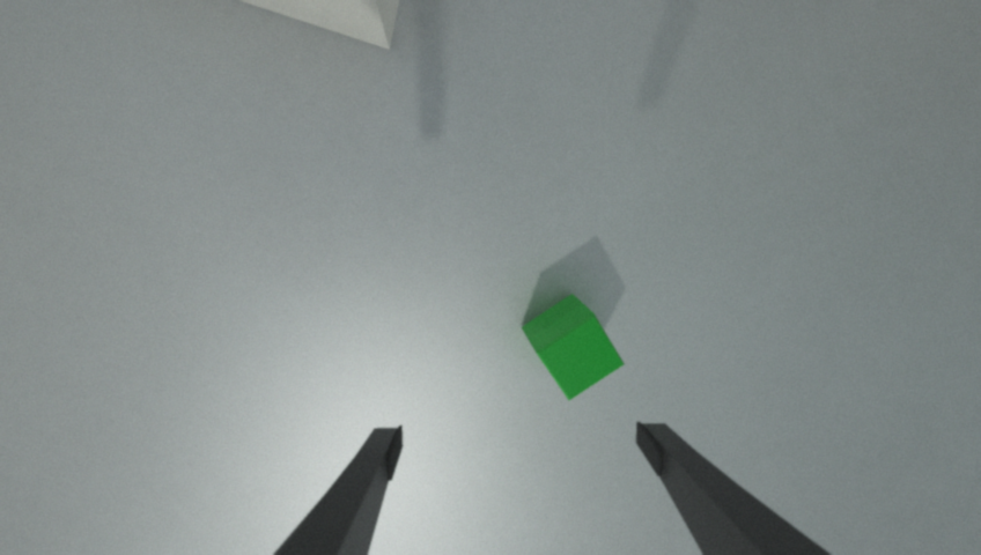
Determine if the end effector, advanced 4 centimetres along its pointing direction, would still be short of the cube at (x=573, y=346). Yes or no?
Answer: yes
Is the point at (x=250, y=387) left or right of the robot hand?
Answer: left
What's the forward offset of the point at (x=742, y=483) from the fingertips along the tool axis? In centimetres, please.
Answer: approx. 11.4 centimetres
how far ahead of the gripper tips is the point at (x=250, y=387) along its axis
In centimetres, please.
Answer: approx. 7.0 centimetres
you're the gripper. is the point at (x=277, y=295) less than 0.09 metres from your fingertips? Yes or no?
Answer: no
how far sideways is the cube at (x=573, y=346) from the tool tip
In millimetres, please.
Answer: 26 millimetres to the right
